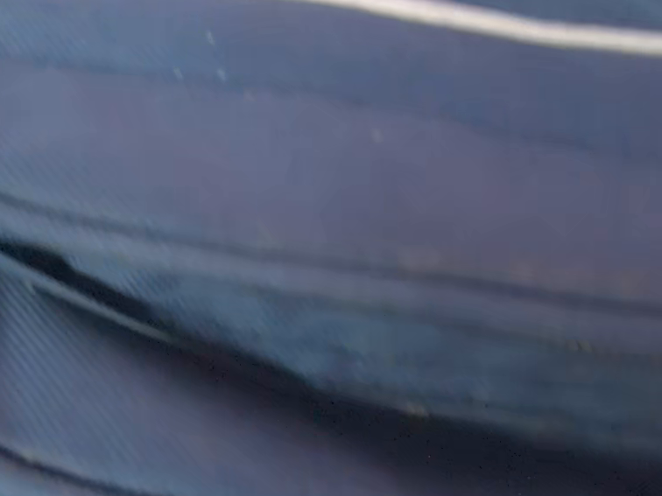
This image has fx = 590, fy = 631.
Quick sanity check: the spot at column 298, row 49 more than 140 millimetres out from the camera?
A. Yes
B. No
B
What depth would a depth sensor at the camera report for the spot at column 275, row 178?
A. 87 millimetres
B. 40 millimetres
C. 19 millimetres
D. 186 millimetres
A
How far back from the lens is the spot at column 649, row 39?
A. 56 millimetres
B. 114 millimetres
B
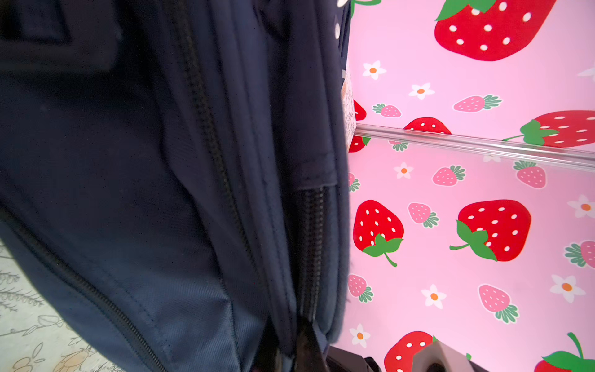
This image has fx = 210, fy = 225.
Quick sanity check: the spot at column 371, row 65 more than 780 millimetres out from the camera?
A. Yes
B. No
B
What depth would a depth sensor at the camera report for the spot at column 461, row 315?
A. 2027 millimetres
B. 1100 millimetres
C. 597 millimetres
C
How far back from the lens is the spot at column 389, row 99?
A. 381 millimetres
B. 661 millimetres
B
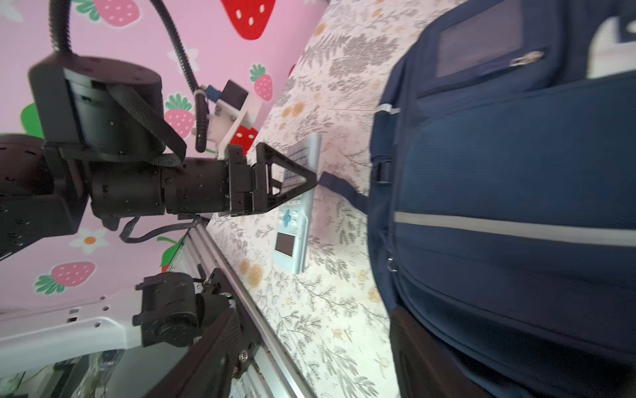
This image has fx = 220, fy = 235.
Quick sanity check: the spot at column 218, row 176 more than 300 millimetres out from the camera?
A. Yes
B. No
B
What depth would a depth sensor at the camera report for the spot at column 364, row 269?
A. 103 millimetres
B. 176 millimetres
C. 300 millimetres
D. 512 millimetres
C
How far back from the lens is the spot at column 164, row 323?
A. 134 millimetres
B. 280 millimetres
B
